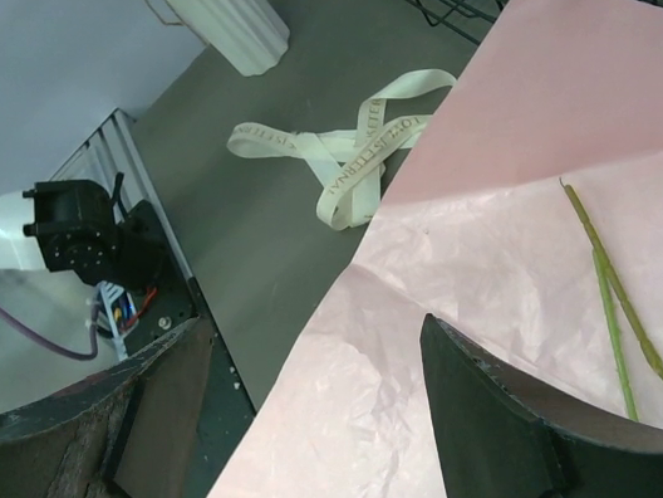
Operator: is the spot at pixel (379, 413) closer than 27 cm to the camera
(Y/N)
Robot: N.
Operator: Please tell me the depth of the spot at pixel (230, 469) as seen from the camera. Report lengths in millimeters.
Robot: 407
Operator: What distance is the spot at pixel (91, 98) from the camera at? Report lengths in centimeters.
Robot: 71
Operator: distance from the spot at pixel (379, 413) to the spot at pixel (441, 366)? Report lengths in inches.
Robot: 11
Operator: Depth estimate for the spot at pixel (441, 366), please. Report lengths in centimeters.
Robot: 12
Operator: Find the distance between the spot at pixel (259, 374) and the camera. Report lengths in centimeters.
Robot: 46
